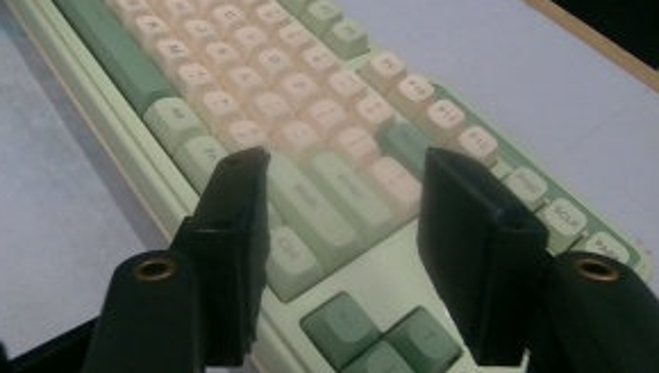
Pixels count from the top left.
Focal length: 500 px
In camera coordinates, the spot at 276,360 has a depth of 5.9 inches.
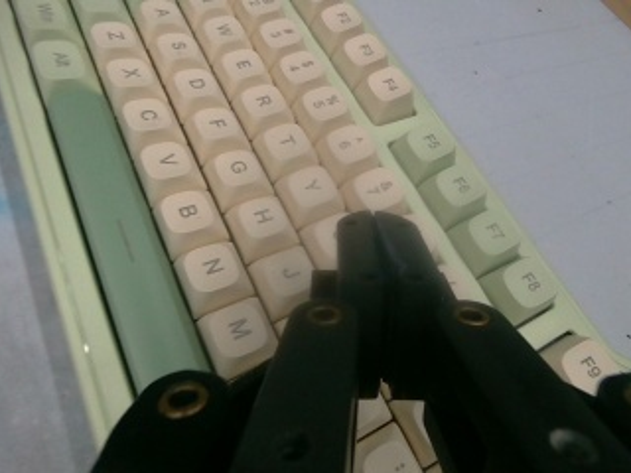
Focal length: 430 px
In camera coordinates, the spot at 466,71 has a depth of 9.3 inches.
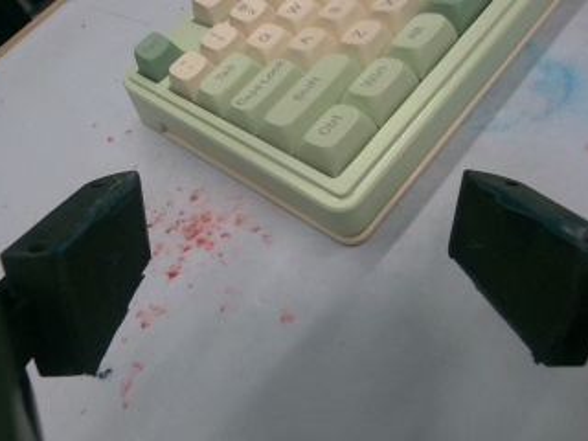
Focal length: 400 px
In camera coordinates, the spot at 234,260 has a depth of 5.8 inches.
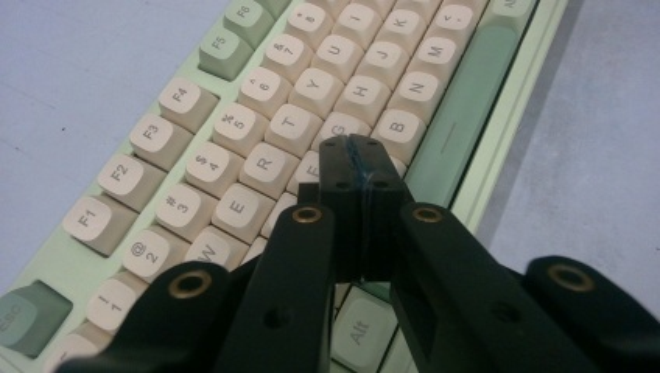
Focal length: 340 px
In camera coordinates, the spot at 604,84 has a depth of 5.8 inches.
